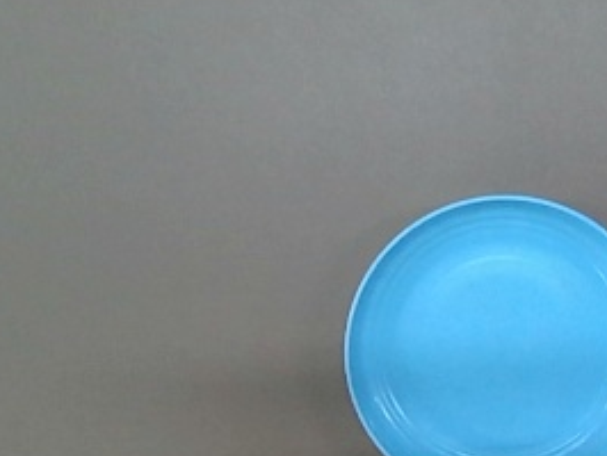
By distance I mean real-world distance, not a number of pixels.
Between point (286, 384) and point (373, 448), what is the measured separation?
7.1 cm

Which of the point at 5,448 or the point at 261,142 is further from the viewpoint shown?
the point at 5,448

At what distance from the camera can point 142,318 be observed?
1.957 ft

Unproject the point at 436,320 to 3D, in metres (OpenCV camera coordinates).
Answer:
(0.085, 0.059, 0.556)

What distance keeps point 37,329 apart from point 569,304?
0.345 m

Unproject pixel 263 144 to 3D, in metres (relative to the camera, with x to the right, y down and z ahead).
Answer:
(-0.023, -0.052, 0.574)

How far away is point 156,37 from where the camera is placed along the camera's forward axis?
0.582 meters

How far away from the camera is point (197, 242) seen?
58.6cm

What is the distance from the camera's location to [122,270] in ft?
1.957

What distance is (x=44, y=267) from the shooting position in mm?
605

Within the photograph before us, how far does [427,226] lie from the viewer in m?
0.541

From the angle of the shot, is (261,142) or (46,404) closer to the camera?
(261,142)

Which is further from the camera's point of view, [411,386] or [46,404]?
[46,404]

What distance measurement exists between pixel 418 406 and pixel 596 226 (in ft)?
0.529

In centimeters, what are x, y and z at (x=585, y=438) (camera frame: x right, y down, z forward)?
(17.9, 13.5, 54.0)

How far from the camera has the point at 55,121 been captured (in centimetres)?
59.7

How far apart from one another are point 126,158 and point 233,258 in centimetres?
9.2

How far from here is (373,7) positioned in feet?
1.825

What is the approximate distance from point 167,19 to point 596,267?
1.016 feet

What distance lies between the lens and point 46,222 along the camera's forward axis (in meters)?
0.603

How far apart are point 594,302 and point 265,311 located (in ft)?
0.691
